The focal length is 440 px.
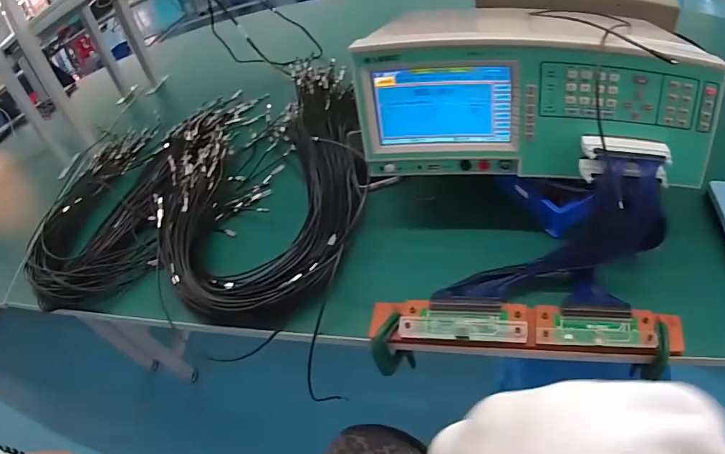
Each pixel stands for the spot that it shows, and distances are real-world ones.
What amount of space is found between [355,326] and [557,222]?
0.910ft

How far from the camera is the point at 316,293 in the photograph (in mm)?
532

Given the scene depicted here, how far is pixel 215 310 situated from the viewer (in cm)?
57.2

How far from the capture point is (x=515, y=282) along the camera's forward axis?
1.570 feet

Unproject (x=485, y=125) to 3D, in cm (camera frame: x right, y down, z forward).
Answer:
(13.4, -11.8, 48.1)

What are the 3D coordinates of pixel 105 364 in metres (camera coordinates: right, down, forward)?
(-1.069, 0.471, 1.492)

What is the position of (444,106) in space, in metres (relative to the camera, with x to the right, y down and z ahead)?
(0.087, -0.138, 0.484)

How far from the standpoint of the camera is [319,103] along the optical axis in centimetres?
80.7

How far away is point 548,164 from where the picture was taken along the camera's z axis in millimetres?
477

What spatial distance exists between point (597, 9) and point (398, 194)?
487 mm

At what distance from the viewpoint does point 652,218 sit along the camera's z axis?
39.9cm

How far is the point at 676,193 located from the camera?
20.19 inches

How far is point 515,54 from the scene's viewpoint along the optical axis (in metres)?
0.416

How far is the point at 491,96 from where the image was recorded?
0.460 m

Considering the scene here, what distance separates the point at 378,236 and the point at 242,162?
34.0 centimetres
